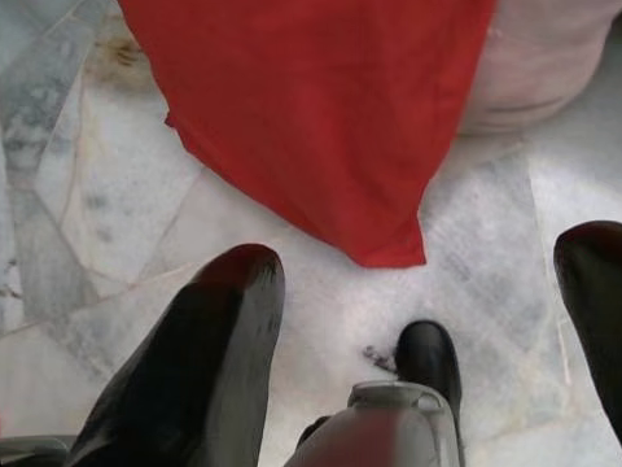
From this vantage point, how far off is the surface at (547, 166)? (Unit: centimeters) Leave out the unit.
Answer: 60.7
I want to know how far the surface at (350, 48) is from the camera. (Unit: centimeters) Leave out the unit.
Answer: 31.9
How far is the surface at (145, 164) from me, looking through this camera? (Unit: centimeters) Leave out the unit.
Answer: 74.1
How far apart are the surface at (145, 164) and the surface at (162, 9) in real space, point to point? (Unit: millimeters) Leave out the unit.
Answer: 363
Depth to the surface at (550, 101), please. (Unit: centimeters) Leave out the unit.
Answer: 47.9
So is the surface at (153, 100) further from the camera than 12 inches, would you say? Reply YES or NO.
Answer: YES
